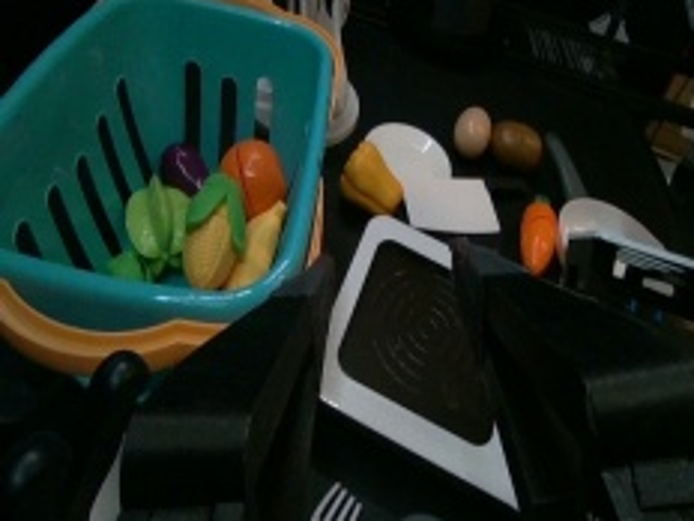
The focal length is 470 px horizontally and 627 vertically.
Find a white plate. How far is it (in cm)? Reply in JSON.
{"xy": [405, 151], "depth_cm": 54.7}
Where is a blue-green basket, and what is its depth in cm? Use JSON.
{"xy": [145, 70], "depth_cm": 38.3}
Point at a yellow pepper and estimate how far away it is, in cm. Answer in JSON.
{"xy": [369, 181], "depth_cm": 44.3}
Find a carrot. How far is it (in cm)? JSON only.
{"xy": [539, 223], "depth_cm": 47.9}
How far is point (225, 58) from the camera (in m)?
0.40
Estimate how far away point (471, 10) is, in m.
0.71
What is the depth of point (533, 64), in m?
0.76
